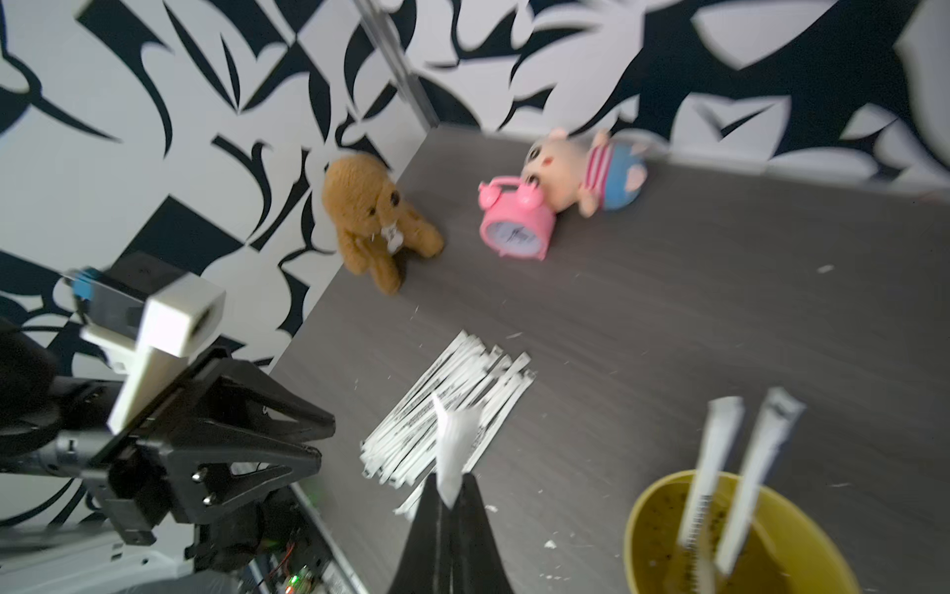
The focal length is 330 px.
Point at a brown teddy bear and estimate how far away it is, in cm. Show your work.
Location: (377, 221)
Endpoints: (339, 248), (402, 197)
Size in pixels = √((402 − 339)² + (248 − 197)²) = 81 px
True size ≈ 12.1 cm
Distance = focal length × true size ÷ size in pixels = 330 × 12.1 ÷ 81 = 49.3 cm
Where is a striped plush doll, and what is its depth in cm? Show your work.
Location: (595, 178)
Endpoints: (523, 169), (646, 176)
Size in pixels = √((646 − 523)² + (176 − 169)²) = 123 px
True size ≈ 16.6 cm
Distance = focal length × true size ÷ size in pixels = 330 × 16.6 ÷ 123 = 44.5 cm
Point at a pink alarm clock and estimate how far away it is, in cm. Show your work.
Location: (516, 229)
Endpoints: (483, 218), (554, 218)
Size in pixels = 554 − 483 = 71 px
True size ≈ 10.0 cm
Distance = focal length × true size ÷ size in pixels = 330 × 10.0 ÷ 71 = 46.5 cm
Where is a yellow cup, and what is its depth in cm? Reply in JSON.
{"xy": [796, 543], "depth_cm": 22.1}
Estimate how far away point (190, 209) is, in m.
0.549
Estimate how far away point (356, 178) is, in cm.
47.6
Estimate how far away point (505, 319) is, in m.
0.514
